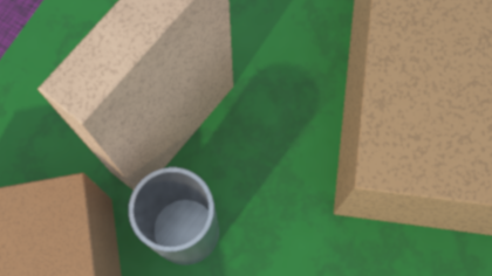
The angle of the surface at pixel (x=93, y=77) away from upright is 90 deg.
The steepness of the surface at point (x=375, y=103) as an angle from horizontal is 0 deg.
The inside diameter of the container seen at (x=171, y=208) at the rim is 4.4 cm.
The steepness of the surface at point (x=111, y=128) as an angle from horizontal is 90 deg.
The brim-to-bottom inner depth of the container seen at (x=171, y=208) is 7.9 cm.
